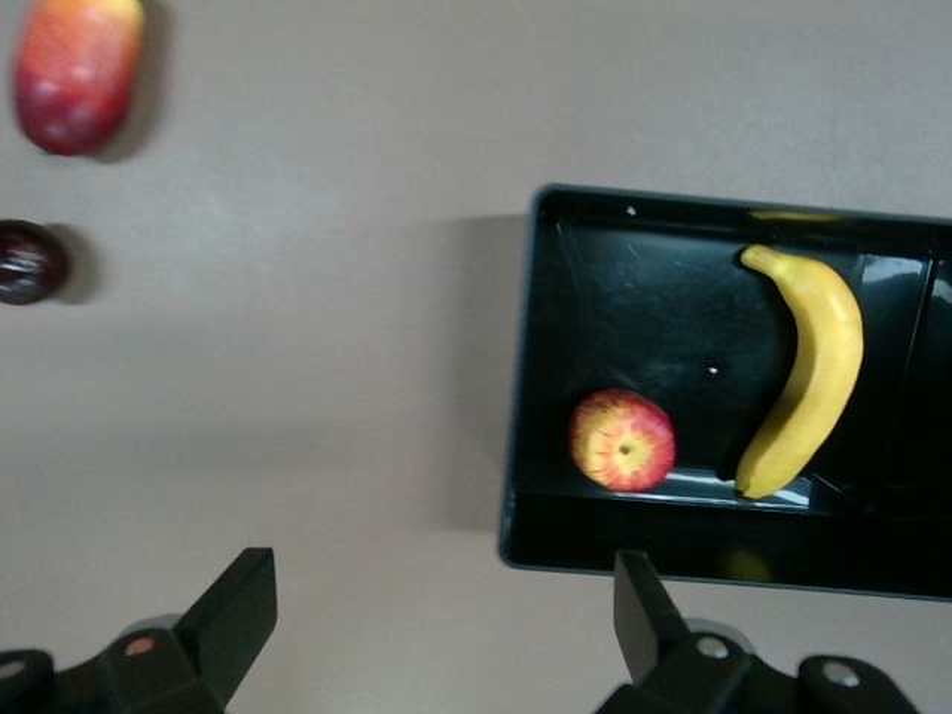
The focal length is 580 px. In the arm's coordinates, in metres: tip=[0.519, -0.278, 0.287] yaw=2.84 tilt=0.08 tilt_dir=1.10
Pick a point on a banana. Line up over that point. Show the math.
Banana: pixel (801, 420)
Going straight down, the gripper lands at: (472, 381)
Gap right in the picture ≈ 0.238 m
Gap up in the picture ≈ -0.023 m
Picture right, in the arm's axes = (cos(yaw), sin(yaw)) = (cos(2.84), sin(2.84)) = (-0.955, 0.297)
Picture up, in the arm's axes = (-sin(yaw), cos(yaw)) = (-0.297, -0.955)
Move = gap right × picture right + gap up × picture up = 0.238 × (-0.955, 0.297) + (-0.023) × (-0.297, -0.955) = (-0.220, 0.093) m
Target = tip + move = (0.519, -0.278) + (-0.220, 0.093) = (0.299, -0.185) m
Distance to move = √((-0.220)² + 0.093²) = 0.239 m
Lined up already (within 0.02 m)? 0.239 ≥ 0.02, so no
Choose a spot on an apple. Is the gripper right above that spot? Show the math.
Apple: pixel (619, 432)
Going straight down, the gripper lands at: (472, 381)
Gap right in the picture ≈ 0.100 m
Gap up in the picture ≈ -0.023 m
Picture right, in the arm's axes = (cos(yaw), sin(yaw)) = (cos(2.84), sin(2.84)) = (-0.955, 0.297)
Picture up, in the arm's axes = (-sin(yaw), cos(yaw)) = (-0.297, -0.955)
Move = gap right × picture right + gap up × picture up = 0.100 × (-0.955, 0.297) + (-0.023) × (-0.297, -0.955) = (-0.089, 0.052) m
Target = tip + move = (0.519, -0.278) + (-0.089, 0.052) = (0.430, -0.226) m
Distance to move = √((-0.089)² + 0.052²) = 0.103 m
Lined up (within 0.02 m)? 0.103 ≥ 0.02, so no
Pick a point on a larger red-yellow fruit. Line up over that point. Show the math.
Larger red-yellow fruit: pixel (81, 45)
Going straight down, the gripper lands at: (472, 381)
Gap right in the picture ≈ -0.241 m
Gap up in the picture ≈ 0.231 m
Picture right, in the arm's axes = (cos(yaw), sin(yaw)) = (cos(2.84), sin(2.84)) = (-0.955, 0.297)
Picture up, in the arm's axes = (-sin(yaw), cos(yaw)) = (-0.297, -0.955)
Move = gap right × picture right + gap up × picture up = -0.241 × (-0.955, 0.297) + 0.231 × (-0.297, -0.955) = (0.162, -0.292) m
Target = tip + move = (0.519, -0.278) + (0.162, -0.292) = (0.681, -0.570) m
Distance to move = √(0.162² + (-0.292)²) = 0.334 m
Lined up already (within 0.02 m)? 0.334 ≥ 0.02, so no
